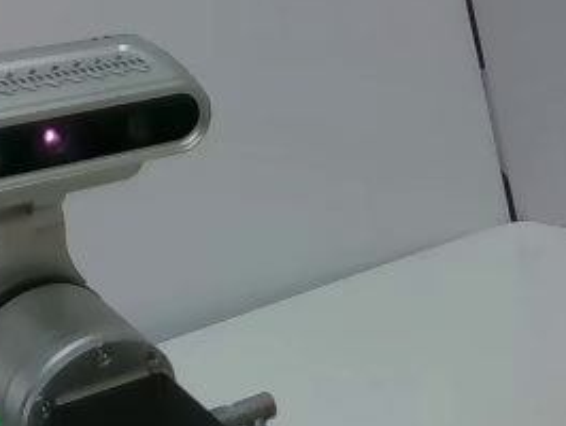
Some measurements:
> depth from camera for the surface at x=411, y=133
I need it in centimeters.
100.7 centimeters
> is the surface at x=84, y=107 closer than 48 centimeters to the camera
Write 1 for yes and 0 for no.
1
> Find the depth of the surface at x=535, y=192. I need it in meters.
1.008 meters
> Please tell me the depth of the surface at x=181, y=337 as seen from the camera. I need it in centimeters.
93.9 centimeters
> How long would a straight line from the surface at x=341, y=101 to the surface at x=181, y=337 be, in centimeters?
21.7 centimeters
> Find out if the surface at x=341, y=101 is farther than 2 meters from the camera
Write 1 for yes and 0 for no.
0
